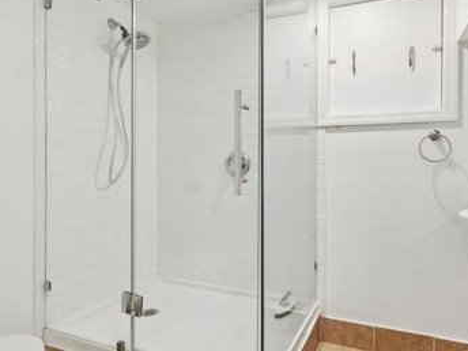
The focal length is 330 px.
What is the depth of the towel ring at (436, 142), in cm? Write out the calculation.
Edges: (417, 146), (452, 146)
Physical span ≈ 19.3 cm
Span in the image = 452 − 417 = 35 px
Depth = focal length × physical span / span in the image = 330 × 19.3 / 35 = 182.0 cm
